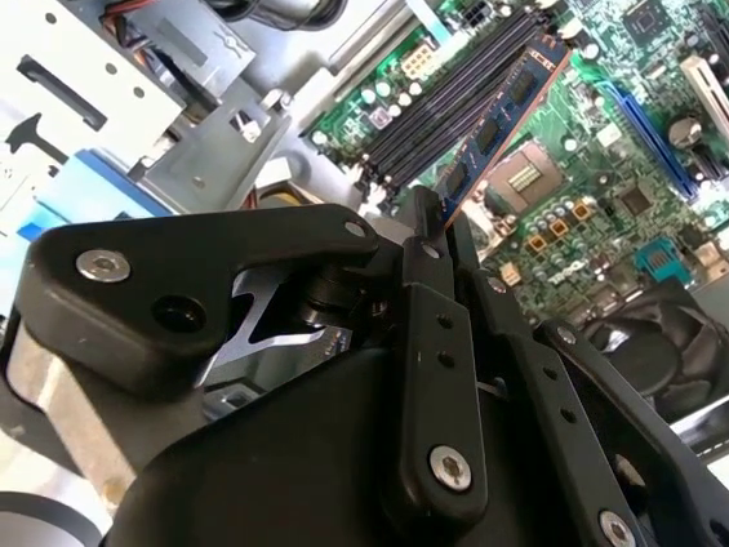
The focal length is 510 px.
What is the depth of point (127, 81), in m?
0.16
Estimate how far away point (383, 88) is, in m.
0.30
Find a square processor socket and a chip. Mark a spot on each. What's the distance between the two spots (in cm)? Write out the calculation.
Square processor socket: at (529, 176), depth ≈ 34.0 cm
Chip: at (647, 21), depth ≈ 29.3 cm
Offset in the image plane ≈ 10.2 cm
Depth offset = 34.0 - 29.3 = 4.7 cm
Distance = √(offset in the image plane² + depth offset²) = √(10.2² + 4.7²) = 11.2 cm
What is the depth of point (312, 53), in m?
0.31
